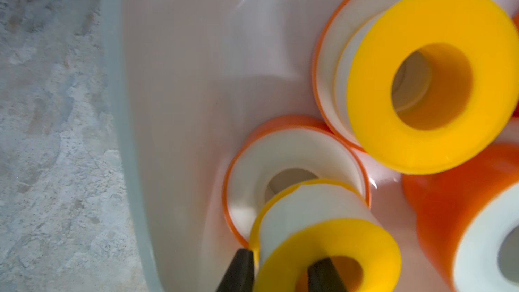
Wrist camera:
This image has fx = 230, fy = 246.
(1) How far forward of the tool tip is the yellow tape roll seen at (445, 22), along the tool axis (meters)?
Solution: Still 0.016 meters.
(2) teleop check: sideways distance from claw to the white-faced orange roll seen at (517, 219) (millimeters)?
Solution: Roughly 89 millimeters right.
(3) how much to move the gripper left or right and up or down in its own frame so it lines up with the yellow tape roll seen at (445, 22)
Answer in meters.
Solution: It's 0.051 meters right and 0.082 meters up.
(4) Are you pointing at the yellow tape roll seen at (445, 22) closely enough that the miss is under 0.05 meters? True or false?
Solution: false
